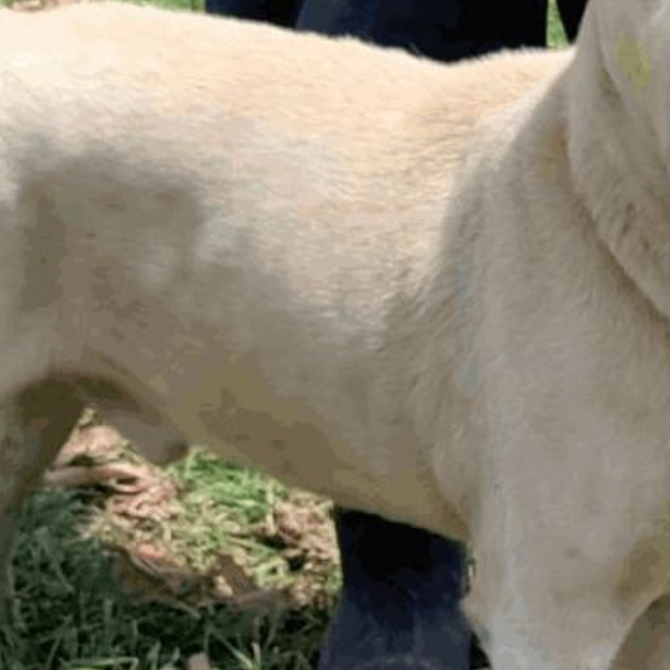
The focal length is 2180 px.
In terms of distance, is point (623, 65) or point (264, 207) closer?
point (623, 65)

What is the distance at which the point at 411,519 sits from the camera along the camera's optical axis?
10.0 ft

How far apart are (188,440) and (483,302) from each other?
69 cm

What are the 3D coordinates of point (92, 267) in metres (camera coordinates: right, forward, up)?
(-0.33, 3.03, 0.09)

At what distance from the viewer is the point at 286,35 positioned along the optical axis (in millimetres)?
3039

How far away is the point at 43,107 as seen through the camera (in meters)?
2.97

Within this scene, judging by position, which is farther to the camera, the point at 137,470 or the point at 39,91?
the point at 137,470

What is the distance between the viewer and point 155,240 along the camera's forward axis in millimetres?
2984

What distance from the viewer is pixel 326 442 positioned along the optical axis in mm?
3014

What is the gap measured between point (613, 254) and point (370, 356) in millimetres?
417

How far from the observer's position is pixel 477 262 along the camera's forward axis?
2.77 meters

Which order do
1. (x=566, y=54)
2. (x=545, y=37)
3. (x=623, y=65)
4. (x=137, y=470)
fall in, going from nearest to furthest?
(x=623, y=65), (x=566, y=54), (x=545, y=37), (x=137, y=470)

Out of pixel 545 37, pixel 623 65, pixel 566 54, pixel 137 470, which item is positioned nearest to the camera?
pixel 623 65

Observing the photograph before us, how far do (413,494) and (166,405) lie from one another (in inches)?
16.8

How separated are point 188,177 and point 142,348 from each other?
29 centimetres

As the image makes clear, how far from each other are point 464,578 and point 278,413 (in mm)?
928

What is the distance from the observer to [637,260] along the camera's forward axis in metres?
2.57

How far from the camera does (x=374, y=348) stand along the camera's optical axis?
287 cm

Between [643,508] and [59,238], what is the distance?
0.93 m

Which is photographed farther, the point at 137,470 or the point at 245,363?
the point at 137,470

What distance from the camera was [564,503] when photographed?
8.57ft

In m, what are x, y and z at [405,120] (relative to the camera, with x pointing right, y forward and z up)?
(0.09, 2.92, 0.29)

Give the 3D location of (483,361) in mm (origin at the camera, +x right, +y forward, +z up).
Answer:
(186, 2732, -33)
